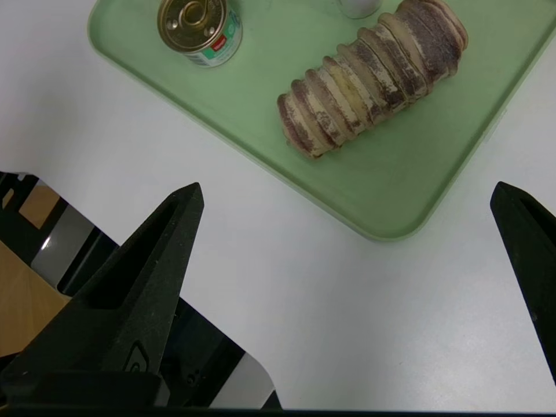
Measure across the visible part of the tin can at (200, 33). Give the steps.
Physical size ≈ 7.0 cm
Opposite edges: (159, 33), (241, 33)
Size in the image = 241 - 159 = 82 px
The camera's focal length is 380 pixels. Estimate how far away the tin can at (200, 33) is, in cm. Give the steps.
Distance from the camera = focal length * physical size / size in the image = 380 * 7.0 / 82 = 32.4 cm
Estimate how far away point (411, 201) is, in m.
0.299
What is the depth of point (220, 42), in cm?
31.8
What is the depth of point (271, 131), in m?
0.330
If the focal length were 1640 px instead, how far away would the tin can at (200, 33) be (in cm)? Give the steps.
Distance from the camera = focal length * physical size / size in the image = 1640 * 7.0 / 82 = 140.0 cm
